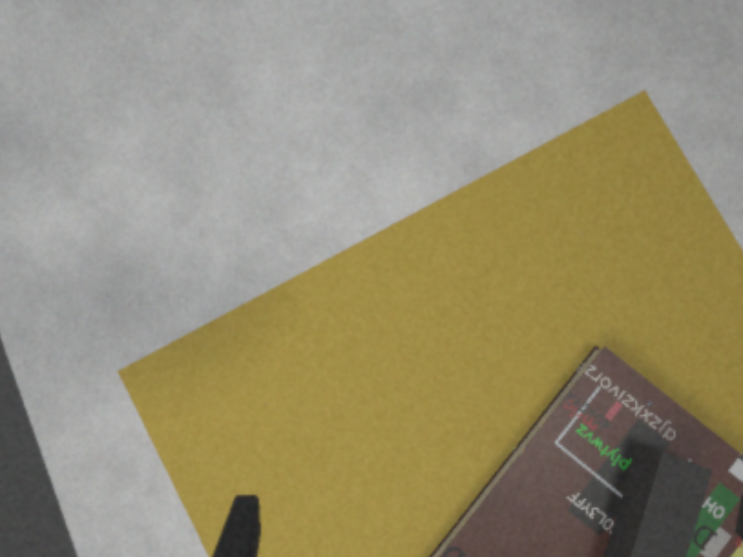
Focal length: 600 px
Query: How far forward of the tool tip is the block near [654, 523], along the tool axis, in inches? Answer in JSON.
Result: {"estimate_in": 7.1}
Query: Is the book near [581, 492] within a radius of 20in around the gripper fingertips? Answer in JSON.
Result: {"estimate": true}
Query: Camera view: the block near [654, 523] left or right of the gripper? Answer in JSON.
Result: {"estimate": "right"}
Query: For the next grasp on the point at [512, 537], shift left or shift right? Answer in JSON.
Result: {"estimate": "right"}
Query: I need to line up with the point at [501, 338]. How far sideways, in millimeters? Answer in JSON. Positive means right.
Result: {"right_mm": 78}
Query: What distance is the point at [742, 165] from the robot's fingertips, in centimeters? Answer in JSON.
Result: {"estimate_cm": 37.3}
